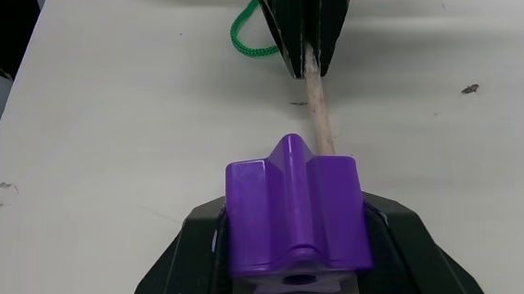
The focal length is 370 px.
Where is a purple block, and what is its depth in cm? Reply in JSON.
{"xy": [298, 233], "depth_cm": 6.8}
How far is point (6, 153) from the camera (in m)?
0.112
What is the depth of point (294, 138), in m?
0.077
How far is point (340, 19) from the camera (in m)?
0.094
